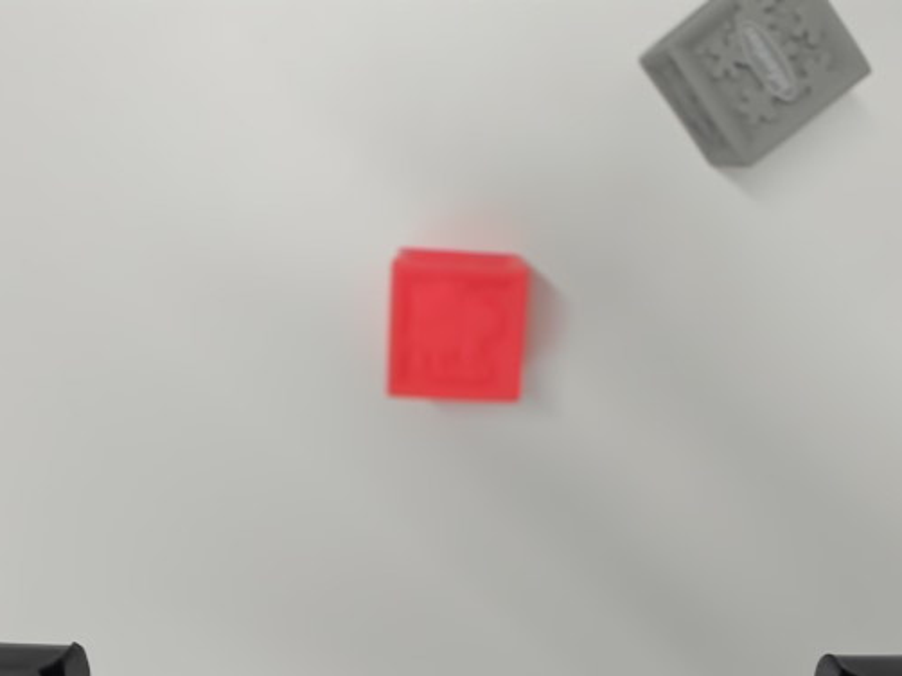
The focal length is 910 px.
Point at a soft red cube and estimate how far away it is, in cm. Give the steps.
Position in the image: (457, 301)
Edge pixels: (392, 322), (525, 329)
Size in pixels = √((525 - 392)² + (329 - 322)²) = 133 px
Actual size ≈ 5.2 cm
Depth = focal length · actual size / size in pixels = 910 · 5.2 / 133 = 35.6 cm
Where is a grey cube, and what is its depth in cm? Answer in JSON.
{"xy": [748, 71], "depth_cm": 33.1}
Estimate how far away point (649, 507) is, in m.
0.429
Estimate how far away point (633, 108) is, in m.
0.380
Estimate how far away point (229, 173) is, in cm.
38.7
